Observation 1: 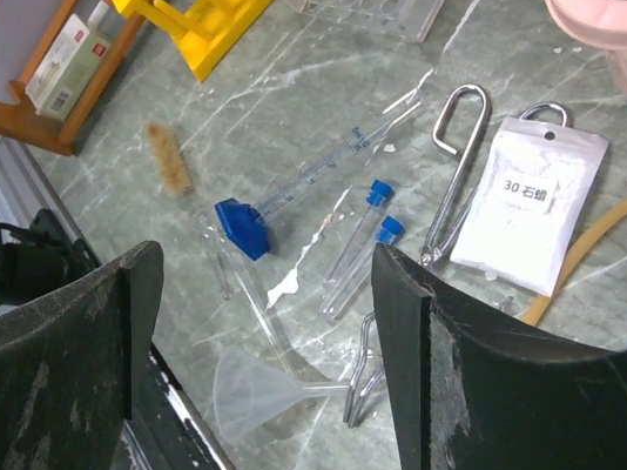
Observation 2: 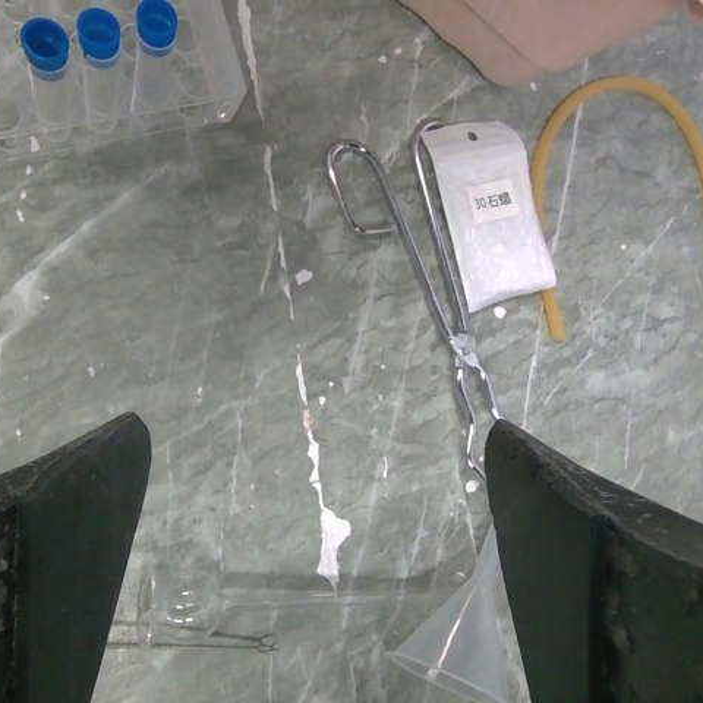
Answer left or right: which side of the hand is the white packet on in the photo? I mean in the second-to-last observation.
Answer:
Right
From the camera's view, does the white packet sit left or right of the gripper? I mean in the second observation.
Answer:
Right
